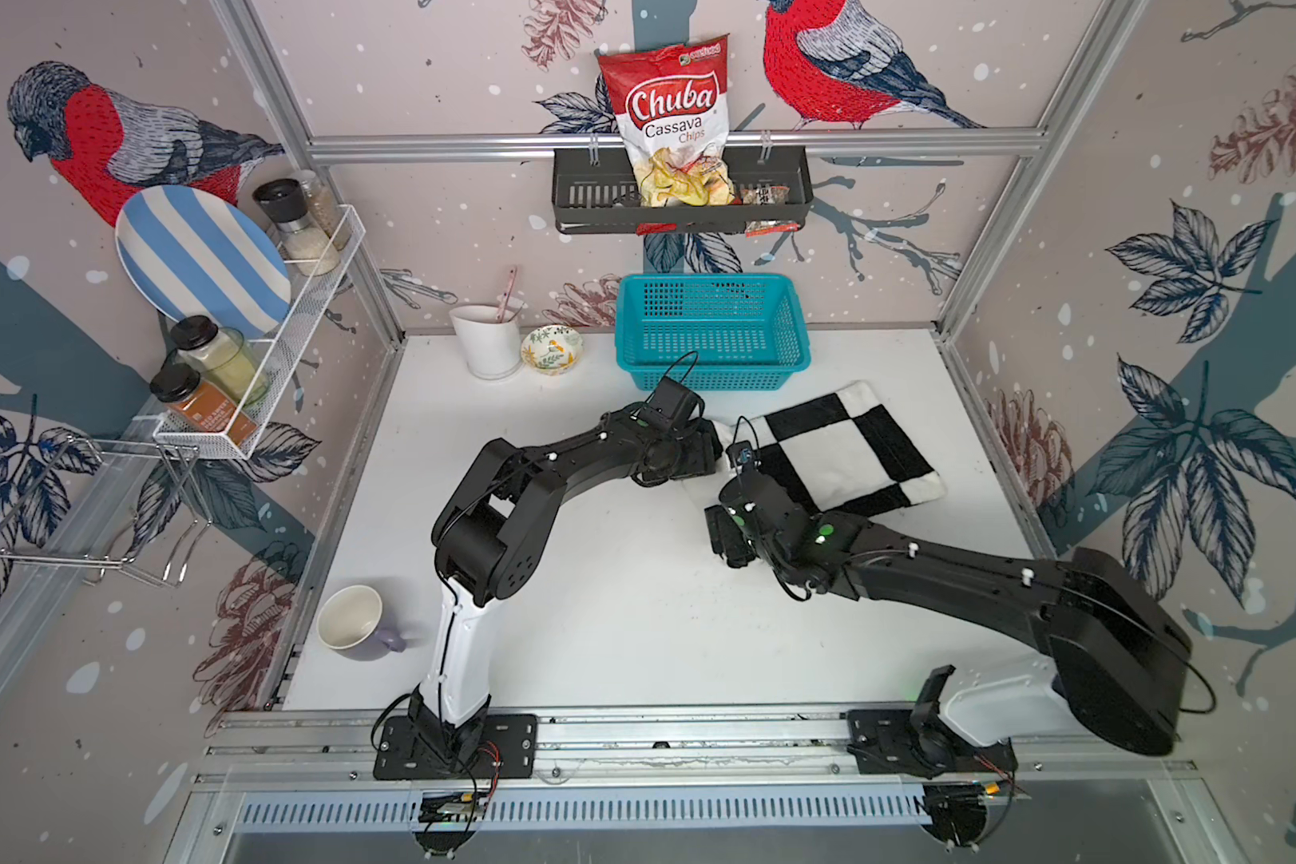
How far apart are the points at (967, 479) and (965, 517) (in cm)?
7.4
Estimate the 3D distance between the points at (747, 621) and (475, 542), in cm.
48.9
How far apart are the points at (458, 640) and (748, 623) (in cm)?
44.5
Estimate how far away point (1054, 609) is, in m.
0.448
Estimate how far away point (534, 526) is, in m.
0.534
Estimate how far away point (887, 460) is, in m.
1.017
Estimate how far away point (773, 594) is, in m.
0.877
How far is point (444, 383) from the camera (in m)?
1.158
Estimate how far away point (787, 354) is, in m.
1.122
